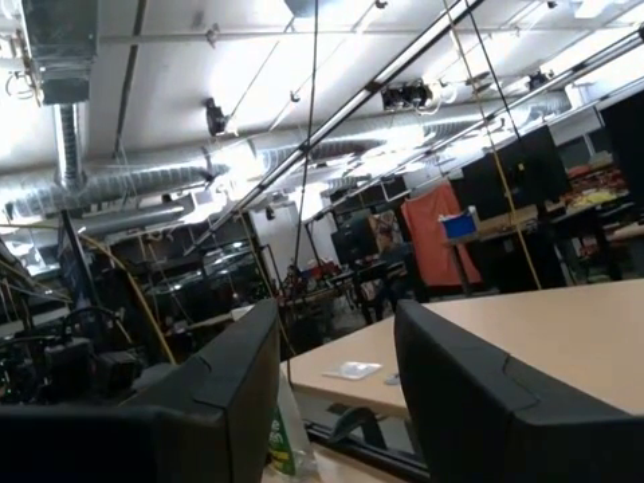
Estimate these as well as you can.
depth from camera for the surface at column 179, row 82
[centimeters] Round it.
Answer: 339 cm
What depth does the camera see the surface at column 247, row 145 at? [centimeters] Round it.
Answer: 470 cm
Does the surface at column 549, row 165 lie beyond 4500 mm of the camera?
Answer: no
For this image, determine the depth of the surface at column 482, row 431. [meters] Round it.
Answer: 0.07 m
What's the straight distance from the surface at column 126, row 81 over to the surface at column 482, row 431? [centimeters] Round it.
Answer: 359 cm
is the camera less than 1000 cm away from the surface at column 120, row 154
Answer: yes
